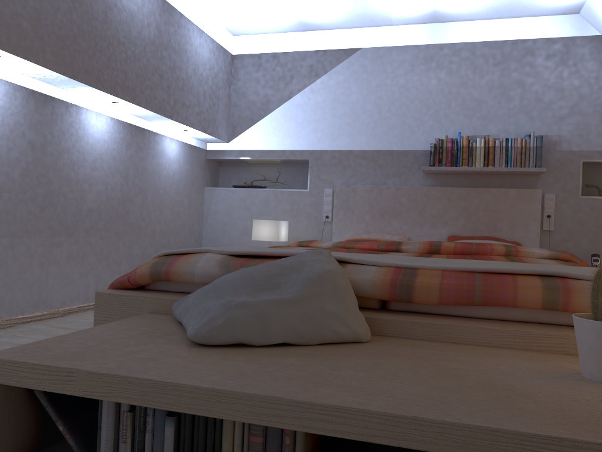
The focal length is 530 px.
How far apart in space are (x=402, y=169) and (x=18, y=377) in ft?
12.5

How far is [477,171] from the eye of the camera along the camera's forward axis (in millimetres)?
4164

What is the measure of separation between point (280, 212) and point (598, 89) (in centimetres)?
275

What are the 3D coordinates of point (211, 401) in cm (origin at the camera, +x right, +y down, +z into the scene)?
(-16, 32, 96)

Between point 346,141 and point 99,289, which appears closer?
point 99,289

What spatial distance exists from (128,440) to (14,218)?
2.19 metres

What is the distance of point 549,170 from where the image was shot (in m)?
4.19

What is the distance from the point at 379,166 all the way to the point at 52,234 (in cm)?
264

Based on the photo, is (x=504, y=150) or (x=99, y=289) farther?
(x=504, y=150)

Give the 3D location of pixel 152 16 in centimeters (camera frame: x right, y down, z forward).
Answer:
(-103, -145, 366)

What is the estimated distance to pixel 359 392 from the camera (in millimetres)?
977

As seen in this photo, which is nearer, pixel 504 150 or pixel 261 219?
pixel 504 150

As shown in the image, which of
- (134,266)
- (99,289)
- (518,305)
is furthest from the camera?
(134,266)

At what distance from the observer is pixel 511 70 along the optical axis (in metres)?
4.28

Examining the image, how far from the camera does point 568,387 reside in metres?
1.07

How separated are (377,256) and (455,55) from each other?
117 inches

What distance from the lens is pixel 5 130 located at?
2.78m

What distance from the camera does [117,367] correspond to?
1073 millimetres

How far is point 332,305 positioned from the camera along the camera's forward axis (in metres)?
1.41

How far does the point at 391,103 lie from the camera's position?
14.9ft

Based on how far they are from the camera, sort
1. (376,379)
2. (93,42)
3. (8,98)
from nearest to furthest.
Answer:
(376,379)
(8,98)
(93,42)

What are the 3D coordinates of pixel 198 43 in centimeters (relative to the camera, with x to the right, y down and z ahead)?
(-84, -149, 431)

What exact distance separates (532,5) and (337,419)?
4.09m
